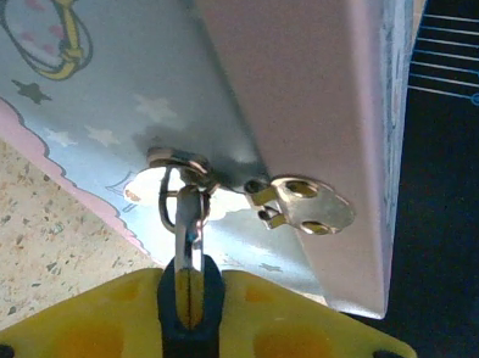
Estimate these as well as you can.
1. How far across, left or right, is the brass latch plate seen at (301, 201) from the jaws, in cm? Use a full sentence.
The arm's lateral step to align the jaws with the brass latch plate seen at (301, 201) is 1.9cm to the right.
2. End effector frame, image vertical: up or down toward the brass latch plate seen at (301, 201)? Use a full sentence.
In the wrist camera image, pointing straight at the brass latch plate seen at (301, 201) requires the gripper to move up.
